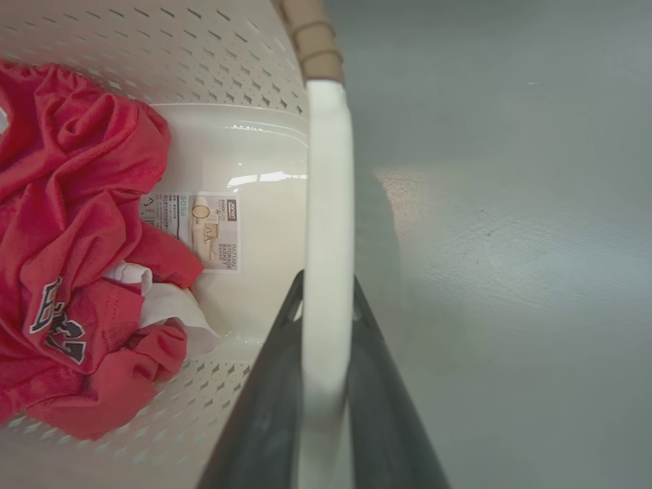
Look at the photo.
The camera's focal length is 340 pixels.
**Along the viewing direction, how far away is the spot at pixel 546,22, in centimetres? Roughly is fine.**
I'd estimate 19 cm.

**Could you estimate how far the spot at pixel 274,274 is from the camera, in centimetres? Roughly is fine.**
Roughly 23 cm from the viewpoint.

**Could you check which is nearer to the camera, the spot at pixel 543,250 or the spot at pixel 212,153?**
Looks like the spot at pixel 543,250.

